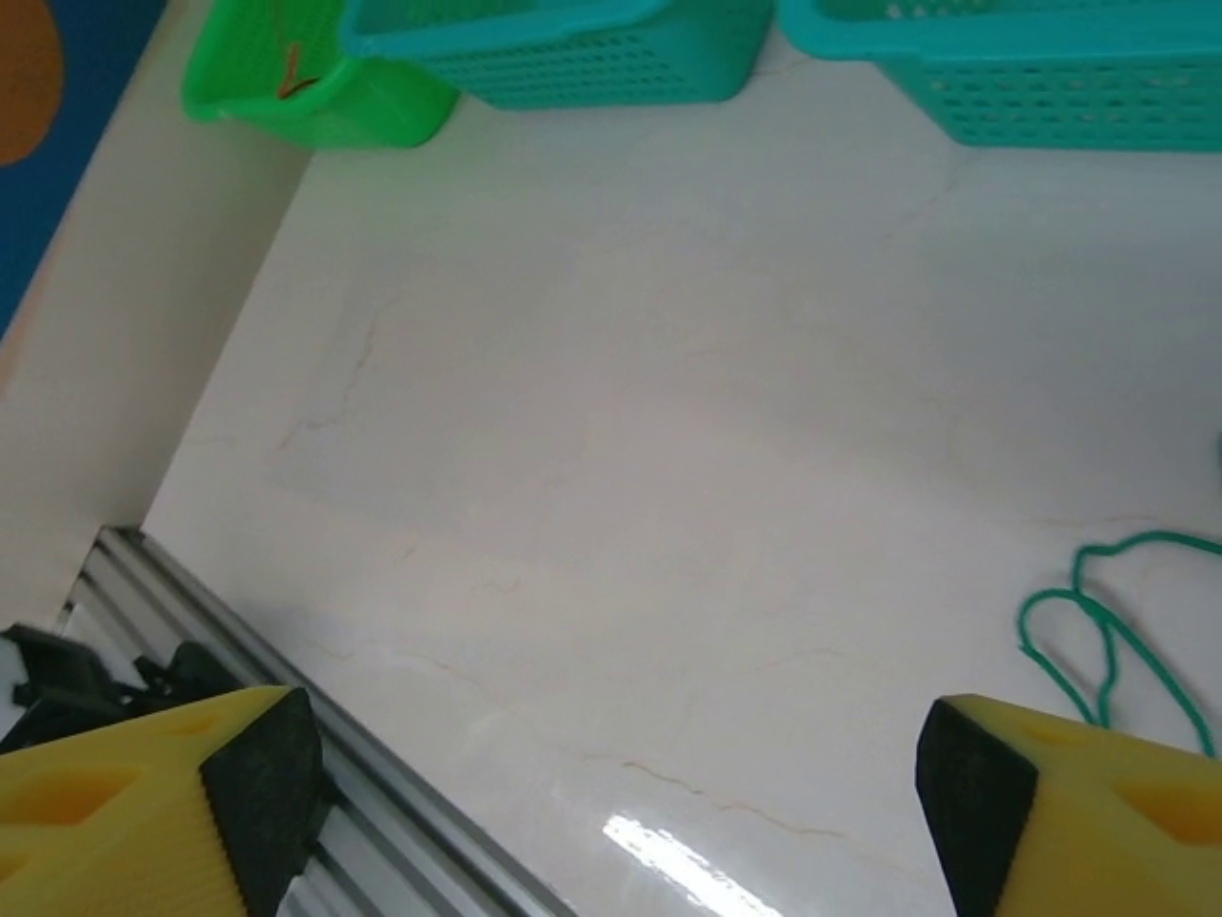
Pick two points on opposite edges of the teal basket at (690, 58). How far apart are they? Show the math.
Real span ≈ 22.9 cm
Edges: (352, 54), (757, 54)
Span in the image = 757 − 352 = 405 px
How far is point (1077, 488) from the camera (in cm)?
26.0
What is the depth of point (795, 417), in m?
0.328
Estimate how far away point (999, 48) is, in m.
0.213
